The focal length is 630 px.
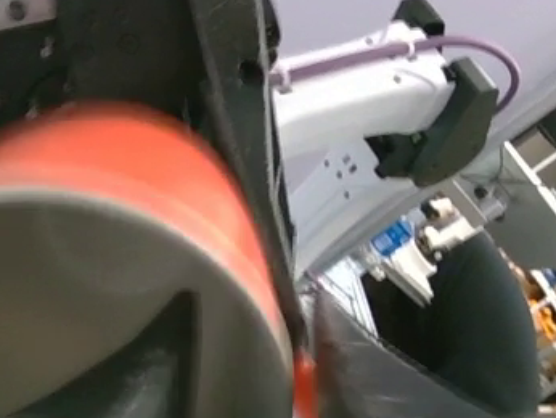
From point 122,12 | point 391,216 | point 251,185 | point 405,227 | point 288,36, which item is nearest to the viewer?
point 251,185

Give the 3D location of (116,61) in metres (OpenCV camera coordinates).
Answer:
(-0.053, -0.048, 0.204)

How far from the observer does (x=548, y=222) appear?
108.0 cm

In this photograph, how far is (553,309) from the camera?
3406mm

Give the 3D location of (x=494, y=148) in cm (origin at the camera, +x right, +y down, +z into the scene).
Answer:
(32.3, -9.0, 95.2)

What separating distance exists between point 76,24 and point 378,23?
684 millimetres

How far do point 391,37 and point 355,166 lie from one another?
120 mm

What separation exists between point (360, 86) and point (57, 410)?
35.3 centimetres

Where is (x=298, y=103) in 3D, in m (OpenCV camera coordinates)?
(0.012, -0.064, 0.387)

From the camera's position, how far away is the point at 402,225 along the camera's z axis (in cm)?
123.1

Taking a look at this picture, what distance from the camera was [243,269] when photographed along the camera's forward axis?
119 mm

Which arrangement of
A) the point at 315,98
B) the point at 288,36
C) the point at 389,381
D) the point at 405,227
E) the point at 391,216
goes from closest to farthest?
1. the point at 389,381
2. the point at 315,98
3. the point at 288,36
4. the point at 391,216
5. the point at 405,227

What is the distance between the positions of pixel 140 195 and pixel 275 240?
0.204 ft

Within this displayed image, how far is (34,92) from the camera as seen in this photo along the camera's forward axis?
20.7 cm

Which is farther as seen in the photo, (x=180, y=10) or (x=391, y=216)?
(x=391, y=216)

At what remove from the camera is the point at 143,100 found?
209 mm

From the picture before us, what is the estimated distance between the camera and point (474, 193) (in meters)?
1.10

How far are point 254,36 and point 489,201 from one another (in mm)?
987

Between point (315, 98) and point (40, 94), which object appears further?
point (315, 98)

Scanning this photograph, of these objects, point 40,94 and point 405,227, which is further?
point 405,227

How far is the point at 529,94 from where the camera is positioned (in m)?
0.91

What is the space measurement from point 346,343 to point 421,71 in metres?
0.33

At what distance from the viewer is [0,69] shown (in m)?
0.20
